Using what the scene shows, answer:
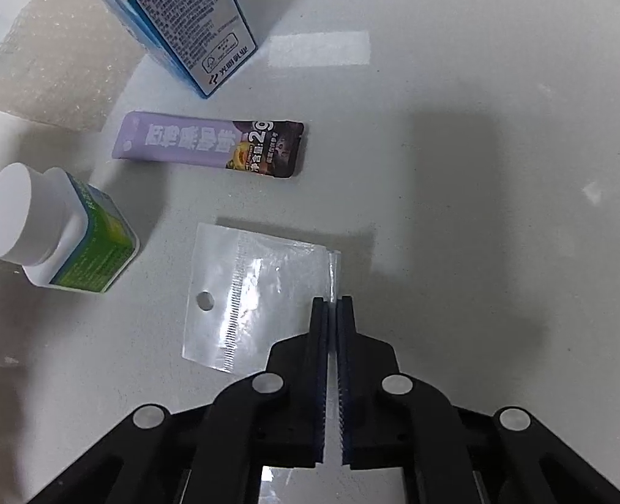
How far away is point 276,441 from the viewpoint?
70 millimetres

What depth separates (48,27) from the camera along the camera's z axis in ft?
0.720

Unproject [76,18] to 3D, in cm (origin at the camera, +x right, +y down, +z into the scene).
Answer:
(-19.0, -17.6, 21.2)

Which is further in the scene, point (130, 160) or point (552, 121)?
point (130, 160)

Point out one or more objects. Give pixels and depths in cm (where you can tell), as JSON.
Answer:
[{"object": "green label", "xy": [99, 245], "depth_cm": 13.7}, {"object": "flat clear plastic bag", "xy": [258, 290]}, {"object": "purple snack wrapper", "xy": [209, 143], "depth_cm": 16.3}]

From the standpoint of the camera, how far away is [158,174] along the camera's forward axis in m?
0.172

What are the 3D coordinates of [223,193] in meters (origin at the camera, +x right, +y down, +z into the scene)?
(-0.039, -0.026, 0.163)

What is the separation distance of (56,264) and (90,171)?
0.259ft

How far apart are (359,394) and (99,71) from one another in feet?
0.770

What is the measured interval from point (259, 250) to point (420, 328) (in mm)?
70

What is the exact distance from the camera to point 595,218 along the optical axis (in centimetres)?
13.3

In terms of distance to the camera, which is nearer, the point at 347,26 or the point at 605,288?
the point at 605,288

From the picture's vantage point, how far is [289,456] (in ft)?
0.229

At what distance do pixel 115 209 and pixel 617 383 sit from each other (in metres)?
0.248

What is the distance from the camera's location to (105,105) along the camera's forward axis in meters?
0.187

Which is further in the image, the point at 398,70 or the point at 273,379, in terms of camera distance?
the point at 398,70

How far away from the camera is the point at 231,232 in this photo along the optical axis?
0.155m

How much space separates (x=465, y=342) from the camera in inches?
5.36
